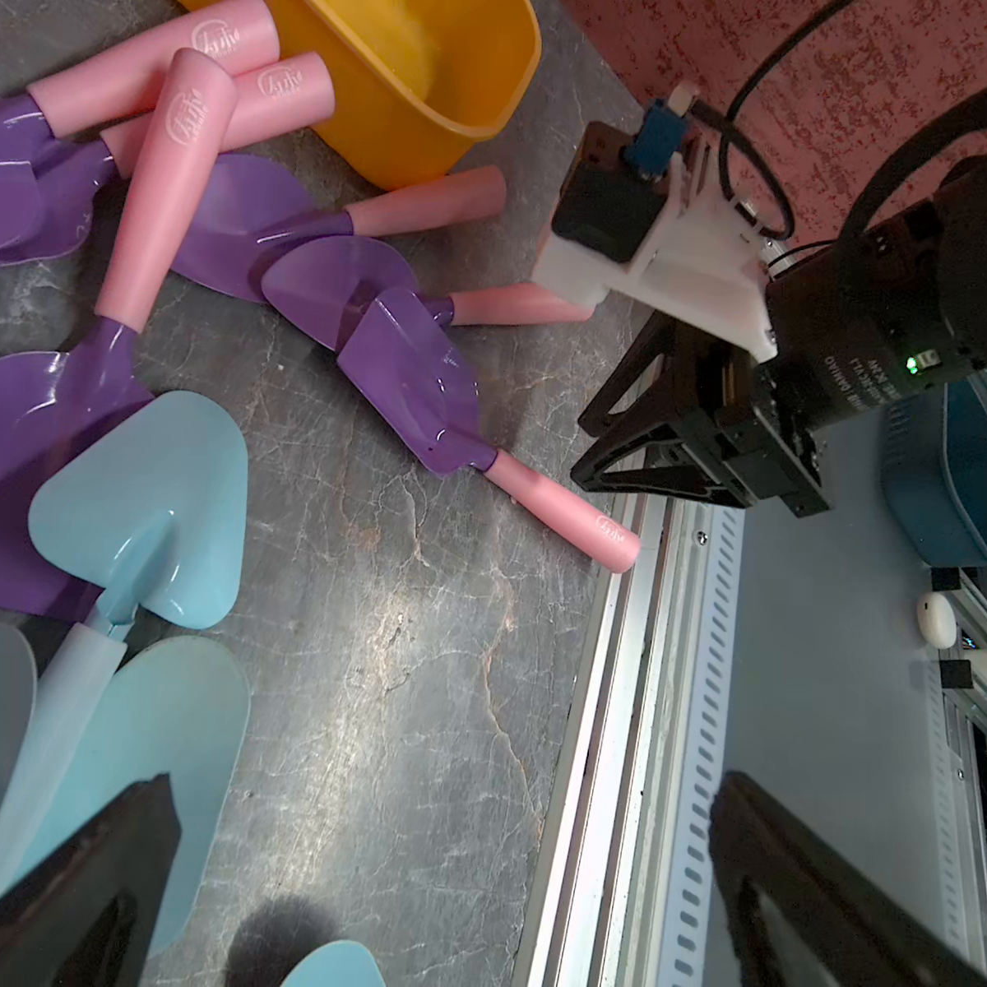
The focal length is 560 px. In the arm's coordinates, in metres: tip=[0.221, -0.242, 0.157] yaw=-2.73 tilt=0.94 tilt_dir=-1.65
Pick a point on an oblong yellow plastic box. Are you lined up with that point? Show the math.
Oblong yellow plastic box: at (430, 63)
Where the gripper would land if lowered straight down: (248, 745)
Offset right in the image ~ 0.085 m
Offset up in the image ~ 0.394 m
Image right, in the arm's axes = (cos(yaw), sin(yaw)) = (cos(-2.73), sin(-2.73)) = (-0.916, -0.400)
Image up, in the arm's axes = (-sin(yaw), cos(yaw)) = (0.400, -0.916)
Move = offset right * image right + offset up * image up = 0.085 * (-0.916, -0.400) + 0.394 * (0.400, -0.916) = (0.080, -0.395) m
New position = tip + move = (0.221, -0.242) + (0.080, -0.395) = (0.301, -0.637) m
Length of the move = sqrt(0.080**2 + (-0.395)**2) = 0.403 m
Lined up (within 0.02 m)? 0.403 >= 0.02, so no
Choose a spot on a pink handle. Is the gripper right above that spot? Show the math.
Pink handle: at (578, 522)
Where the gripper would land if lowered straight down: (248, 745)
Offset right in the image ~ 0.176 m
Offset up in the image ~ 0.101 m
Image right, in the arm's axes = (cos(yaw), sin(yaw)) = (cos(-2.73), sin(-2.73)) = (-0.916, -0.400)
Image up, in the arm's axes = (-sin(yaw), cos(yaw)) = (0.400, -0.916)
Move = offset right * image right + offset up * image up = 0.176 * (-0.916, -0.400) + 0.101 * (0.400, -0.916) = (-0.121, -0.163) m
New position = tip + move = (0.221, -0.242) + (-0.121, -0.163) = (0.100, -0.405) m
Length of the move = sqrt((-0.121)**2 + (-0.163)**2) = 0.203 m
Lined up (within 0.02 m)? 0.203 >= 0.02, so no
